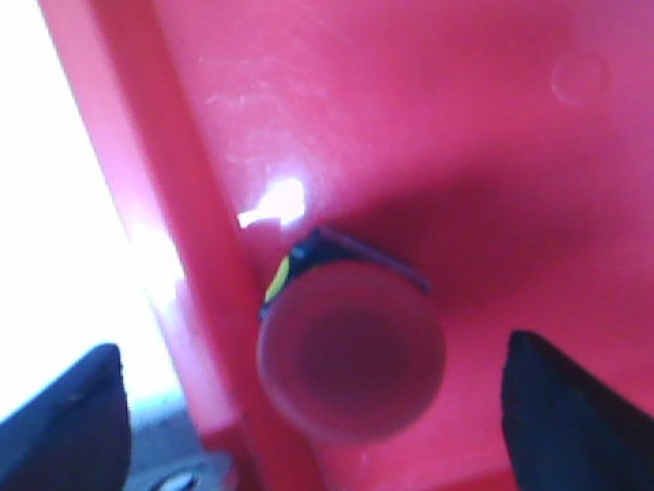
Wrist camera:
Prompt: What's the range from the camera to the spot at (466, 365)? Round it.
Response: 22 cm from the camera.

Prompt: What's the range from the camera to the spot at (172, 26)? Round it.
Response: 20 cm from the camera.

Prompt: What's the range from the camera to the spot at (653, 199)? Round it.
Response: 21 cm from the camera.

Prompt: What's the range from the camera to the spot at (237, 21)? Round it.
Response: 20 cm from the camera.

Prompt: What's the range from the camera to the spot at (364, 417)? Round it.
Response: 14 cm from the camera.

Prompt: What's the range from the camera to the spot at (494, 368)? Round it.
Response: 22 cm from the camera.

